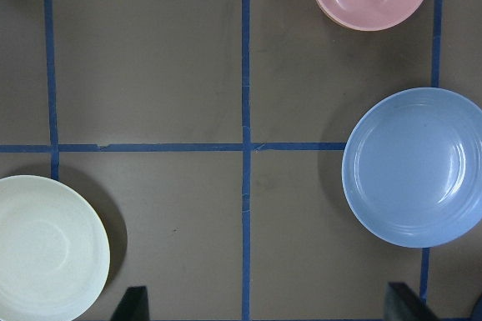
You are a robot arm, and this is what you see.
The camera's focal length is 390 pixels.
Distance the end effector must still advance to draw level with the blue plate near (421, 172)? 13.4 inches
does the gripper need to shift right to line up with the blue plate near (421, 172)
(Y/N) Y
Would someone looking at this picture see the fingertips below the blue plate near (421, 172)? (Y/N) Y
